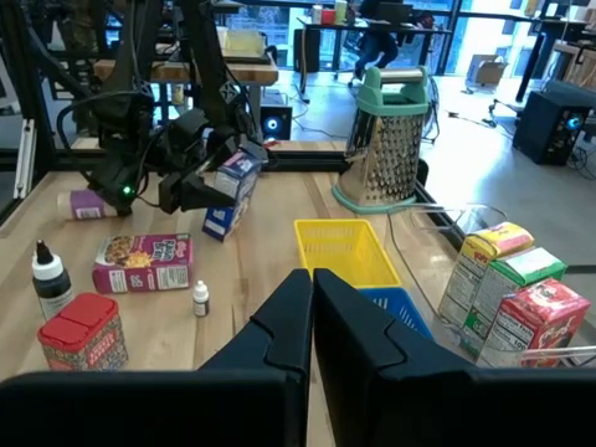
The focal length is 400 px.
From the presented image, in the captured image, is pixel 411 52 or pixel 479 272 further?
pixel 411 52

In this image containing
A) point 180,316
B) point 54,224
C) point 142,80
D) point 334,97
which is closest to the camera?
point 180,316

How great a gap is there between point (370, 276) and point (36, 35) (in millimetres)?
711

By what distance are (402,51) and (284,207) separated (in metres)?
4.091

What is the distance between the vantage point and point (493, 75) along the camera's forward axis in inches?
180.85

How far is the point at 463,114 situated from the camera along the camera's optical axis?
3.933 metres

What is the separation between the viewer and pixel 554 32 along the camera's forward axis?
3.471 meters

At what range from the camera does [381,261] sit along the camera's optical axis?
531 mm

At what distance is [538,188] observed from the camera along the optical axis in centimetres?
291.4

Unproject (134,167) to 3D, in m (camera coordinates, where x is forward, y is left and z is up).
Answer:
(0.581, 0.241, 0.083)

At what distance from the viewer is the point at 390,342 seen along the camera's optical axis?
2.59 inches

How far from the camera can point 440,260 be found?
639 mm

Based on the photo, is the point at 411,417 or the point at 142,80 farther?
the point at 142,80

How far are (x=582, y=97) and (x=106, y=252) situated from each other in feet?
11.467

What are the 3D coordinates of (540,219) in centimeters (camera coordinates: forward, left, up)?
(252.5, -148.8, 2.7)

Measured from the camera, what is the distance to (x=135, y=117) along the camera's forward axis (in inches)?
21.68

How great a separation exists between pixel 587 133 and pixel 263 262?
3378mm

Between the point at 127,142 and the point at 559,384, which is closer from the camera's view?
the point at 559,384

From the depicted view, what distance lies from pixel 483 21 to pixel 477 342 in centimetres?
507.0

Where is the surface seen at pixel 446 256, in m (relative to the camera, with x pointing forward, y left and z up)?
(0.648, -0.234, -0.052)

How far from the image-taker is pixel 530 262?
41.2cm

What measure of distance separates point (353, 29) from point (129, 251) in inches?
138.51

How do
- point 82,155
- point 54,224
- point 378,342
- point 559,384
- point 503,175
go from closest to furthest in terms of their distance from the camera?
point 559,384 → point 378,342 → point 54,224 → point 82,155 → point 503,175
